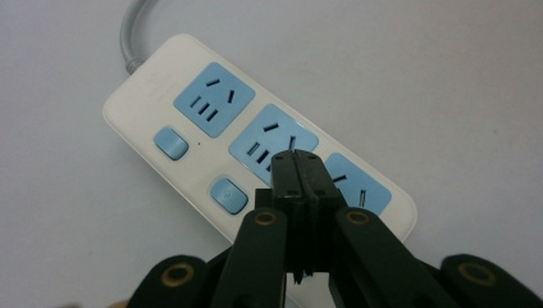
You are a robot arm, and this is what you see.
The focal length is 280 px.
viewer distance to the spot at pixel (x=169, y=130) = 0.146 metres
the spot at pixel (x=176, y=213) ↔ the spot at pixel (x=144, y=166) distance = 0.038 metres
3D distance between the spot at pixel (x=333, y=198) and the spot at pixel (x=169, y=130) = 0.101 metres
